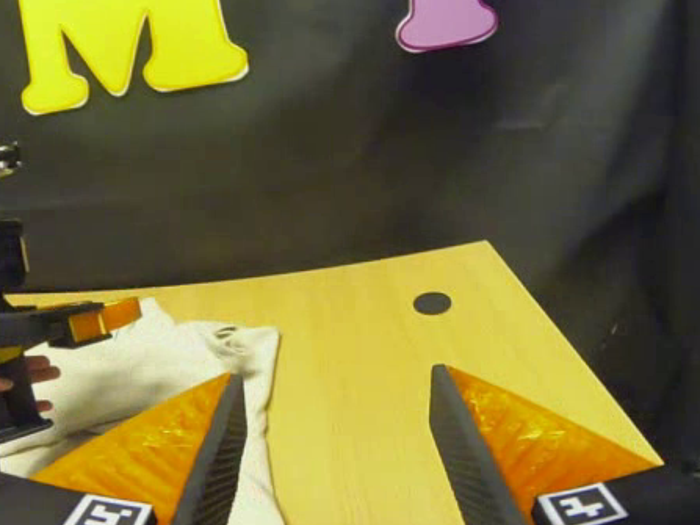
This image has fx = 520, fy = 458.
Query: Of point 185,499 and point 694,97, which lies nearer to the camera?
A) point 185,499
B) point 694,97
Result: A
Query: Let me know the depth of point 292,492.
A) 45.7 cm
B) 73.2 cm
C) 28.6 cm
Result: A
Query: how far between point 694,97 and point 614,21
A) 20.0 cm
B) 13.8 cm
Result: A
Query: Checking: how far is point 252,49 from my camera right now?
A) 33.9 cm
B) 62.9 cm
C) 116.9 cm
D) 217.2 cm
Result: B
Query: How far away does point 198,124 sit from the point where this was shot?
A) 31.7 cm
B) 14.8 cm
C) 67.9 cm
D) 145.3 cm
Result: C
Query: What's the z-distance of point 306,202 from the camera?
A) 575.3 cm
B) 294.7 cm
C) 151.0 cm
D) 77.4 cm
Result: D
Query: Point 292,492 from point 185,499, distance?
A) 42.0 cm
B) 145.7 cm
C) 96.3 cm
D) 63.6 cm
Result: A
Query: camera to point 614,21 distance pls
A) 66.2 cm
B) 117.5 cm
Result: A
